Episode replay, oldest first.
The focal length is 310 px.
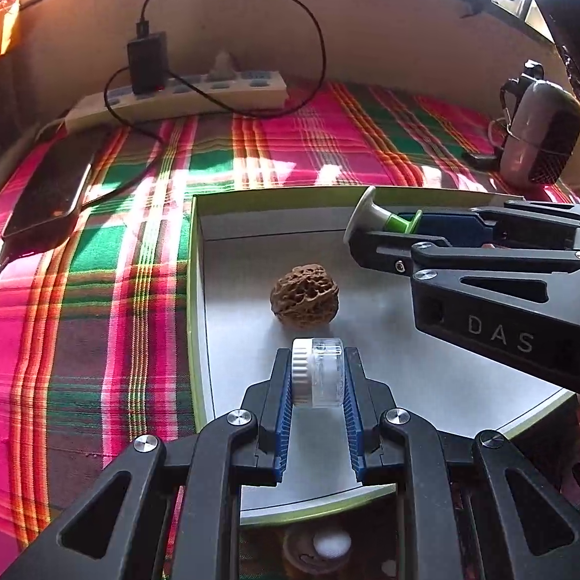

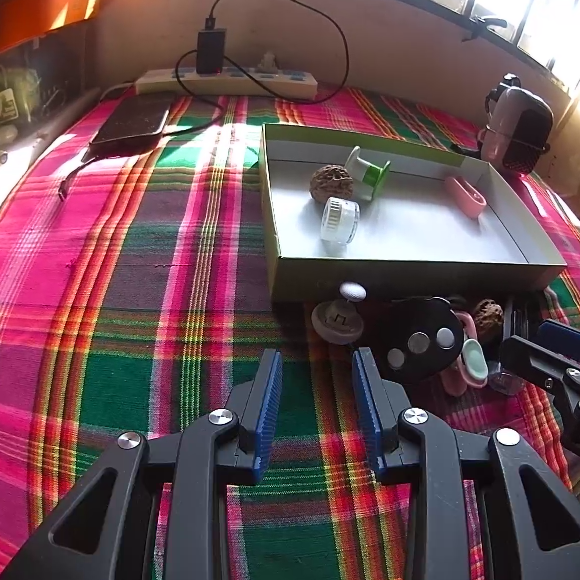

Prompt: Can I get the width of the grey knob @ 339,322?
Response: 0.9 inches.

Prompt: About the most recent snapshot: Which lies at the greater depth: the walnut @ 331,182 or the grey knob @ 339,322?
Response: The walnut.

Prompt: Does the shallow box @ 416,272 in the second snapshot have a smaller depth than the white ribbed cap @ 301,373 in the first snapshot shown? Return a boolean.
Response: False

